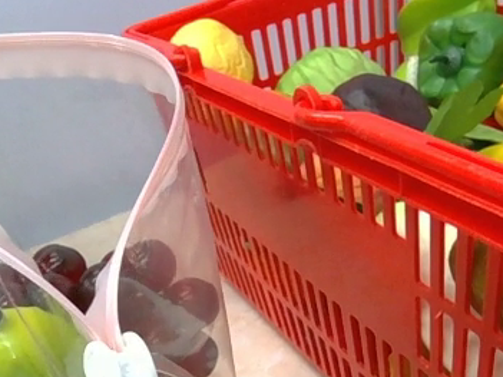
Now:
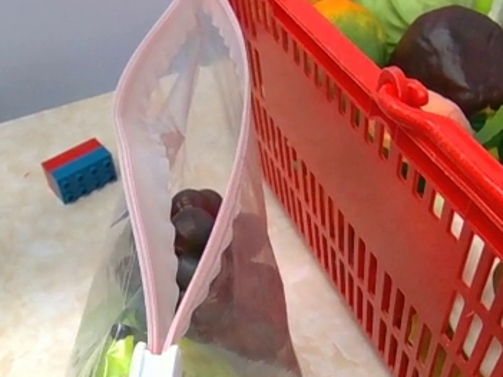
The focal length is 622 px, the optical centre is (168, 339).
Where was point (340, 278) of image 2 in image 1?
[312, 348]
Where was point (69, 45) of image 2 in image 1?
[31, 197]
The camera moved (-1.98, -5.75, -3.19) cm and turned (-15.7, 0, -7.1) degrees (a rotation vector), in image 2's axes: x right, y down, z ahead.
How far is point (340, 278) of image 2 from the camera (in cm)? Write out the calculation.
In image 1: (312, 348)
Lens distortion: small
Corrected for the turn = (312, 348) rotated by (15.7, 0, 7.1) degrees = (325, 193)
Shift in y = 193 - 278 = -85 px
Pixels from centre = 193 - 339 = -146 px
Depth = (focal length × move down - pixels from centre × move ahead) / shift = (622 × (-5.75) - (-146) × (-3.19)) / (-85) = (-3576.5 - 465.74) / (-85) = -4042.24 / (-85) = 47.6 cm
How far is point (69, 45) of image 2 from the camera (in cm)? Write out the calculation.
In image 1: (31, 197)
Lens distortion: small
Corrected for the turn = (31, 197) rotated by (15.7, 0, 7.1) degrees = (47, -18)
Shift in y = -18 - 45 = -63 px
Pixels from centre = -18 - 339 = -357 px
Depth = (focal length × move down - pixels from centre × move ahead) / shift = (622 × (-5.75) - (-357) × (-3.19)) / (-63) = (-3576.5 - 1138.83) / (-63) = -4715.33 / (-63) = 74.8 cm
